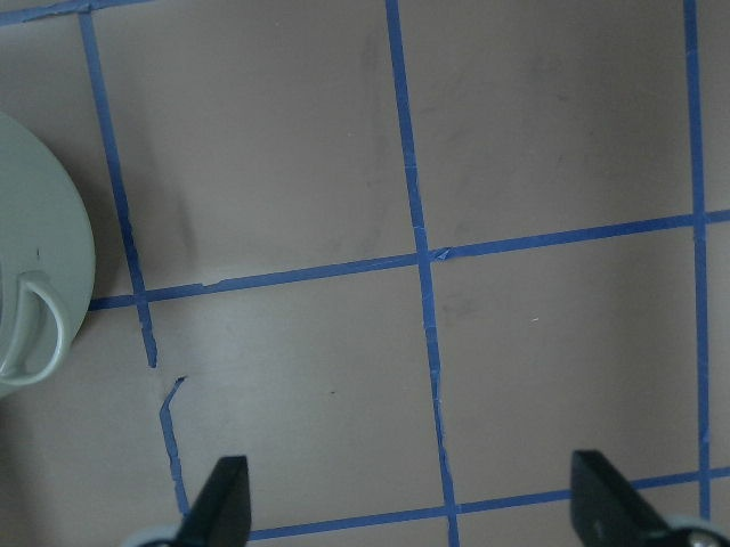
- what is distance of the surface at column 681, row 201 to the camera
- About 44.4 centimetres from the camera.
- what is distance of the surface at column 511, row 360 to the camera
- About 46.6 centimetres from the camera.
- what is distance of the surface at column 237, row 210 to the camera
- About 44.0 centimetres from the camera.
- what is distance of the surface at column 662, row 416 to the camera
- About 47.6 centimetres from the camera.
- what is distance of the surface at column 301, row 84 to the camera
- About 42.4 centimetres from the camera.
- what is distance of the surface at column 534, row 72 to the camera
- About 42.4 centimetres from the camera.
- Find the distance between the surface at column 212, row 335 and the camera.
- Close to 45.8 centimetres.
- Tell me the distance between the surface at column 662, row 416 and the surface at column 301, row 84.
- Just about 42.7 centimetres.
